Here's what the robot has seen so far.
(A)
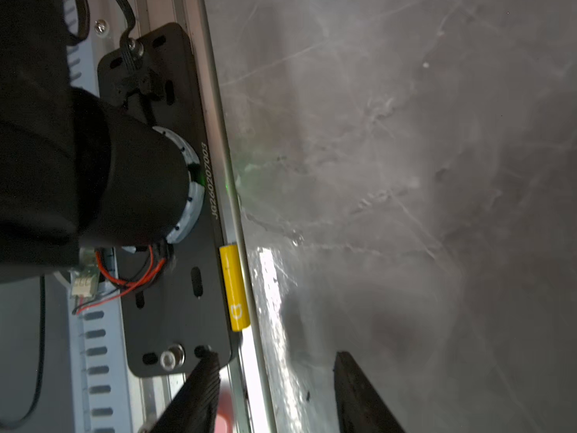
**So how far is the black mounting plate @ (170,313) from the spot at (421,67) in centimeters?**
18.3

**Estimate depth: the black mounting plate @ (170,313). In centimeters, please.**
14.7

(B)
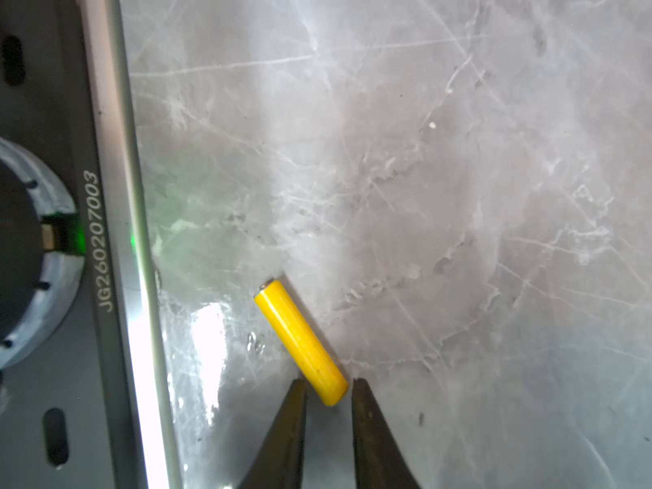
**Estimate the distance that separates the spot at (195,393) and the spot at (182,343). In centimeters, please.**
1.7

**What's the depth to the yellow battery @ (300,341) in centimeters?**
9.6

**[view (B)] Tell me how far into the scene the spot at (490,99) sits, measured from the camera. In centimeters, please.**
11.4

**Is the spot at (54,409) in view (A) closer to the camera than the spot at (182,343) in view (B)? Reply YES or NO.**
NO

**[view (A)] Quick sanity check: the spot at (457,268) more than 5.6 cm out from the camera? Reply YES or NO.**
YES

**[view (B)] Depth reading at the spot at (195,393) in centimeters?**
9.6

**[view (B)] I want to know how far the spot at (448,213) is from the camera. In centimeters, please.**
10.9

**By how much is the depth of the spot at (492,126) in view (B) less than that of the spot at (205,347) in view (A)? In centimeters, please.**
3.2

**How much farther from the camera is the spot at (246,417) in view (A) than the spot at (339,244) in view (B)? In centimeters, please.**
3.9

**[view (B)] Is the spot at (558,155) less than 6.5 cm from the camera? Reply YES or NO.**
NO

